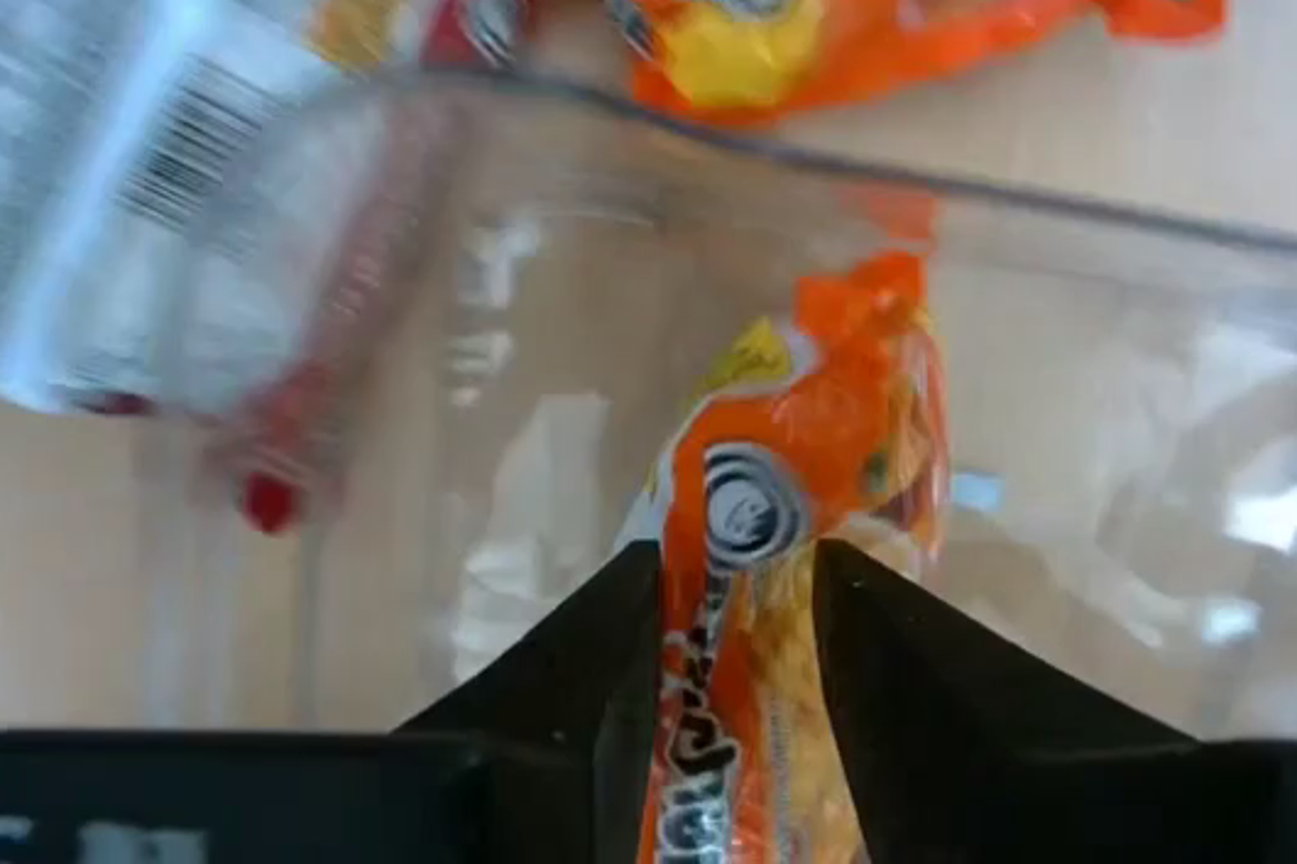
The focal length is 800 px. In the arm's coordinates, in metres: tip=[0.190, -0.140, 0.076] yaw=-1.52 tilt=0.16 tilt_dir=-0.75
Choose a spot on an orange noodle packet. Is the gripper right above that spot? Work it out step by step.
Orange noodle packet: pixel (786, 461)
Spot straight below the gripper: (733, 570)
Gap right in the picture ≈ 0.007 m
Gap up in the picture ≈ 0.015 m
Picture right, in the arm's axes = (cos(yaw), sin(yaw)) = (cos(-1.52), sin(-1.52)) = (0.051, -0.999)
Picture up, in the arm's axes = (-sin(yaw), cos(yaw)) = (0.999, 0.051)
Move = gap right × picture right + gap up × picture up = 0.007 × (0.051, -0.999) + 0.015 × (0.999, 0.051) = (0.015, -0.006) m
Target = tip + move = (0.190, -0.140) + (0.015, -0.006) = (0.205, -0.146) m
Distance to move = √(0.015² + (-0.006)²) = 0.016 m
Lined up (within 0.02 m)? 0.016 < 0.02, so yes
